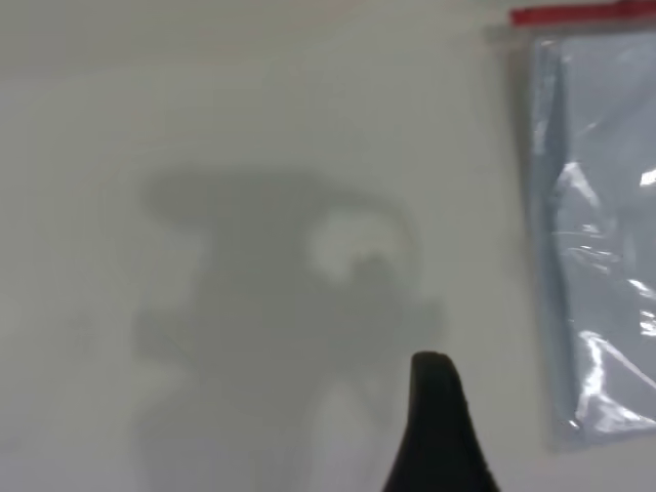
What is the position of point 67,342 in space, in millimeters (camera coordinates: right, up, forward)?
(-124, -41, 294)

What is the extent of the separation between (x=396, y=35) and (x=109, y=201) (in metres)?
0.16

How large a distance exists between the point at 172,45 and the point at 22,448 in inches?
7.87

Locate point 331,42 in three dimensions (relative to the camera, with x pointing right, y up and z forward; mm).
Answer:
(-2, 103, 307)

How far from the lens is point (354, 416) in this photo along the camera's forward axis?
1.018 feet

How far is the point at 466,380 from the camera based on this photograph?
1.042 feet

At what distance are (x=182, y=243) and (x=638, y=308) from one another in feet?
0.76

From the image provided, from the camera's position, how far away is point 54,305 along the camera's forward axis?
293 millimetres

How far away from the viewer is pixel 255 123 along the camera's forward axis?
30.3 cm

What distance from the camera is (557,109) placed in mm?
320

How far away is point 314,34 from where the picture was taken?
0.31 m

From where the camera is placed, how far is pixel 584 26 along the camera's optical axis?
317mm

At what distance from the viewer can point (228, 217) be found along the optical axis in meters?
0.30

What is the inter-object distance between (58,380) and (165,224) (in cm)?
8.7

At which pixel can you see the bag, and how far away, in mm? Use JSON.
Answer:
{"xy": [605, 256], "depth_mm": 324}
